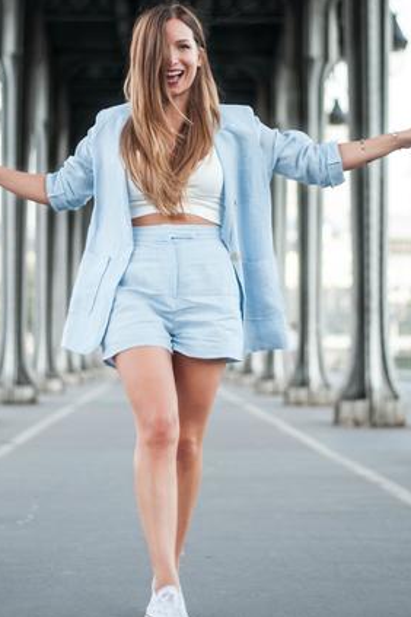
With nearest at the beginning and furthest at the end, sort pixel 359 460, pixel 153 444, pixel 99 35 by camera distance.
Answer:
pixel 153 444
pixel 359 460
pixel 99 35

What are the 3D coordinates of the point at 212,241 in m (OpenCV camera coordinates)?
(0.02, -0.23, 5.47)

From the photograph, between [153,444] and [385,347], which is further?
[385,347]

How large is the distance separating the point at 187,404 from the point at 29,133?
88.3 feet

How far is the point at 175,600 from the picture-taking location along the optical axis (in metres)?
5.37

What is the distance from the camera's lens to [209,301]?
5414 millimetres

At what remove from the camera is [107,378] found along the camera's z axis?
5787 cm

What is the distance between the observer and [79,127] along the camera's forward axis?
171 feet

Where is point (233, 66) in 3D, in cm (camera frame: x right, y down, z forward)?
(75, -636, 4219)

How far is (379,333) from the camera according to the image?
2217cm

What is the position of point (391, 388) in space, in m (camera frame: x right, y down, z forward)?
(2.50, 1.08, 21.81)

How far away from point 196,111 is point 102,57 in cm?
3816

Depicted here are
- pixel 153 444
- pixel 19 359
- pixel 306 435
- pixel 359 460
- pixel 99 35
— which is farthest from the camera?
pixel 99 35

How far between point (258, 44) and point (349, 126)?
18.8m

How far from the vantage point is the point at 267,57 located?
1640 inches

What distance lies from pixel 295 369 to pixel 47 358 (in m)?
10.6

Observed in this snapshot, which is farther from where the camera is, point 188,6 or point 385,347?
point 385,347

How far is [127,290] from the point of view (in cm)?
540

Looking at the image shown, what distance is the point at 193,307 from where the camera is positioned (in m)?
5.42

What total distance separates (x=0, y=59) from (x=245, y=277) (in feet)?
87.8

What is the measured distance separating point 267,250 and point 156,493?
95 cm

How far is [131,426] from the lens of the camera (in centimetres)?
2084

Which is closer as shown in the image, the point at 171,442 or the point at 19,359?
the point at 171,442
